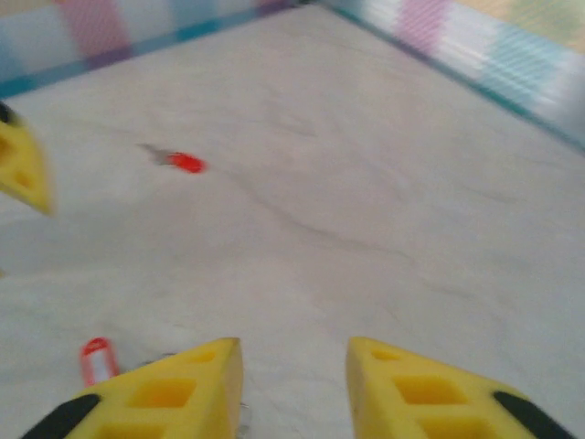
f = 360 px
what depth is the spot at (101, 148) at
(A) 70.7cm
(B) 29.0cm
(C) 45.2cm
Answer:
C
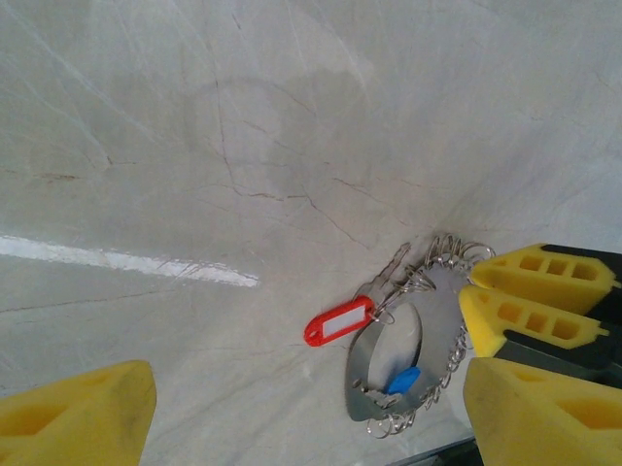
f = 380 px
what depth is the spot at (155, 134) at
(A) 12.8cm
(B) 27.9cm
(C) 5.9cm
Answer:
A
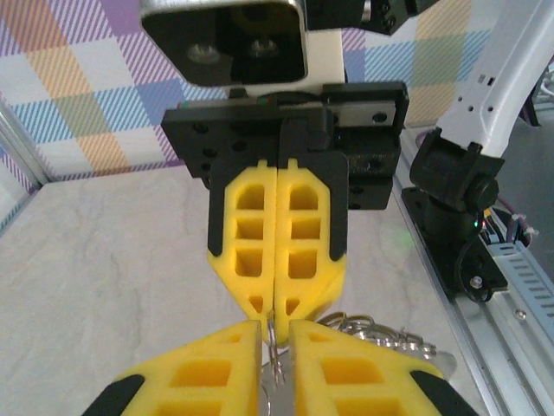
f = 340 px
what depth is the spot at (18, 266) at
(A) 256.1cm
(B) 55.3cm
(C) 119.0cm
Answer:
B
